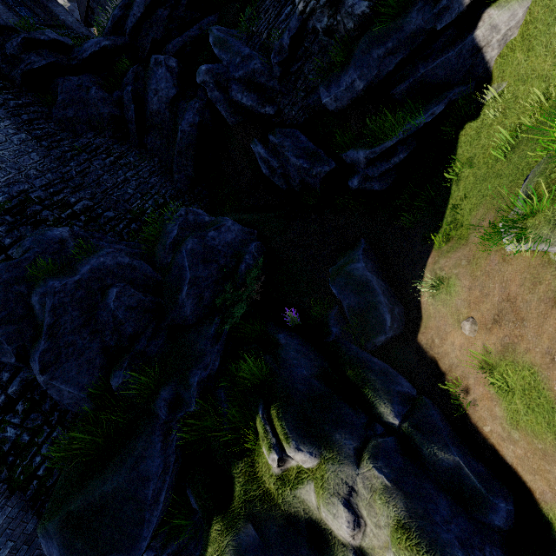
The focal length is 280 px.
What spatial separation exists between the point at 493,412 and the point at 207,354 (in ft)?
19.9

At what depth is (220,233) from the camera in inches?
380

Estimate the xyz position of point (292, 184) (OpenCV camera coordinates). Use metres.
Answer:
(0.64, -4.15, 12.37)

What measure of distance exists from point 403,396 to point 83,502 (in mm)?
6713

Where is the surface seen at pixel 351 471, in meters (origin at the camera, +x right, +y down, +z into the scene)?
(1.20, 3.17, 4.56)

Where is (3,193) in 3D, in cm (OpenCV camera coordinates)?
(-1052, -324, 1063)

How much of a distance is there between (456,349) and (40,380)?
9806mm

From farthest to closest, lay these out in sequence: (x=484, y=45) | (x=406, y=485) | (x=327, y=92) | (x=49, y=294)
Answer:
(x=327, y=92)
(x=49, y=294)
(x=484, y=45)
(x=406, y=485)

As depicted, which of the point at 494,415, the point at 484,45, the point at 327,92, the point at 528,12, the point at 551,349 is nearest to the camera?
the point at 551,349

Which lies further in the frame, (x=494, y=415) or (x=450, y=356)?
(x=450, y=356)

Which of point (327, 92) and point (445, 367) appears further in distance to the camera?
point (327, 92)

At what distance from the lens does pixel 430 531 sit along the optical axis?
3.90 meters

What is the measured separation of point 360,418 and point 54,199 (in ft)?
45.1

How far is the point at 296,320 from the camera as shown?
7766mm

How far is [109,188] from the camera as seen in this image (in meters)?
13.2

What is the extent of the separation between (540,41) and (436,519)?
337 inches

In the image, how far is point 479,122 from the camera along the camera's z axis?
6.48m

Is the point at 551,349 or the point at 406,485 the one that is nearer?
the point at 551,349

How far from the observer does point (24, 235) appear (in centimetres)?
1016

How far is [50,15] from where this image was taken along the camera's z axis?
1645 cm

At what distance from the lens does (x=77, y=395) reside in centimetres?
727

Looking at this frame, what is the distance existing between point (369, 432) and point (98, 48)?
20898 millimetres

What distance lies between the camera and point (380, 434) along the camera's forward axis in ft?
16.6
